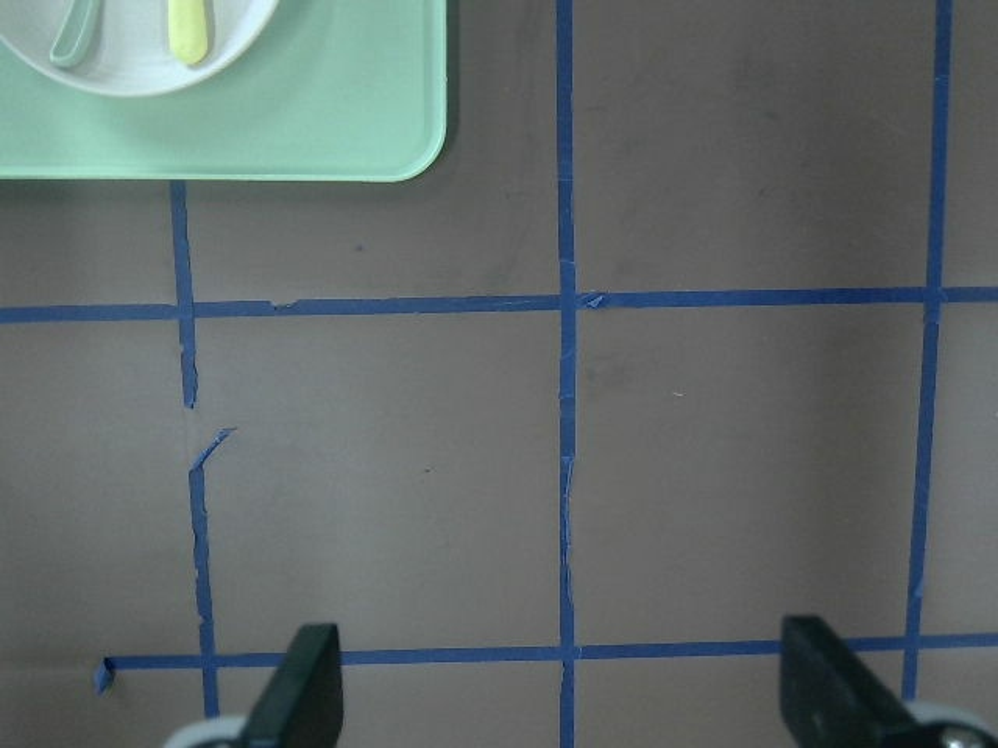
Operator: Find the gripper-frame vertical offset from the pointing axis to the plate at (130,61). Round it.
Robot: 0.22m up relative to the gripper axis.
Operator: Does the plate at (130,61) lie left or right of the jaws?
Robot: My answer: left.
Operator: What depth would a depth sensor at the camera report for the plate at (130,61)? Round it.
Robot: Approximately 0.44m.
